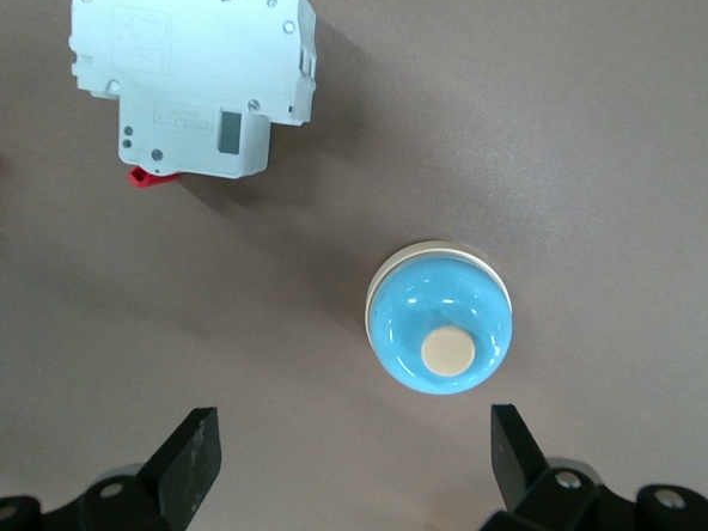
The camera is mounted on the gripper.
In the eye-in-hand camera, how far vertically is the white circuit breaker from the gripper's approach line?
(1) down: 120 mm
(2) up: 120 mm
(2)

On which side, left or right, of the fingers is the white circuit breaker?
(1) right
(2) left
(2)

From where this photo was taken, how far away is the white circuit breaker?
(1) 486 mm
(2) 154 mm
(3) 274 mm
(2)

